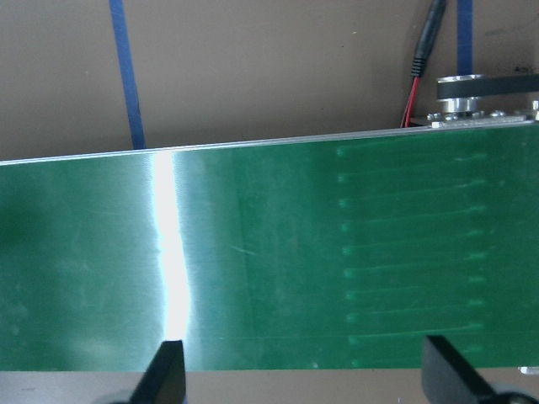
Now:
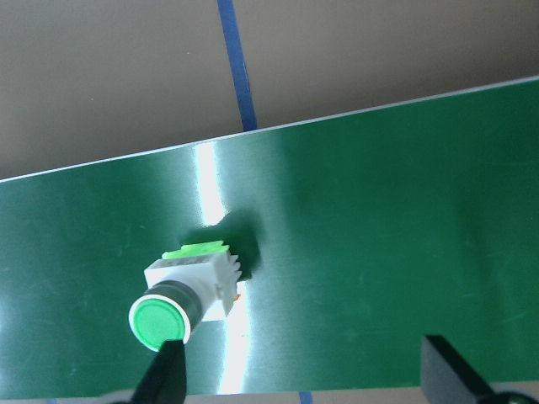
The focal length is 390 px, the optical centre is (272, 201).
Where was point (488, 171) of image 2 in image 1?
[299, 204]
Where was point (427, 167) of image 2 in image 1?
[254, 197]
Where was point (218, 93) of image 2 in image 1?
[112, 111]
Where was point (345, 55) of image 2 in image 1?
[221, 91]
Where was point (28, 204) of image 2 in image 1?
out of view
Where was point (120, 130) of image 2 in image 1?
[22, 133]
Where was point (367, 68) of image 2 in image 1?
[238, 104]
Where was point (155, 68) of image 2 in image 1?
[56, 82]
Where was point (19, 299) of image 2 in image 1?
out of view
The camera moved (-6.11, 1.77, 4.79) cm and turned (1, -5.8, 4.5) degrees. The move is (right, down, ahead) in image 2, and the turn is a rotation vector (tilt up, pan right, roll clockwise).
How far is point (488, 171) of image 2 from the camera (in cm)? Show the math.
Same point in image 1: (299, 204)
Lens distortion: small
Without the rotation = (299, 204) rotated by (-1, 5.8, -4.5) degrees = (339, 207)
Shift in x = 339 - 488 = -149 px
Pixels from centre = 339 - 272 = 67 px
Depth = (focal length * move right - pixels from centre * move ahead) / shift = (390 * (-6.11) - 67 * 4.79) / (-149) = (-2382.9 - 320.93) / (-149) = -2703.83 / (-149) = 18.1 cm
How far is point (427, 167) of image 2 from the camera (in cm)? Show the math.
Same point in image 1: (254, 197)
Lens distortion: small
Without the rotation = (254, 197) rotated by (-1, 5.8, -4.5) degrees = (293, 204)
Shift in x = 293 - 427 = -134 px
Pixels from centre = 293 - 272 = 21 px
Depth = (focal length * move right - pixels from centre * move ahead) / shift = (390 * (-6.11) - 21 * 4.79) / (-134) = (-2382.9 - 100.59) / (-134) = -2483.49 / (-134) = 18.5 cm
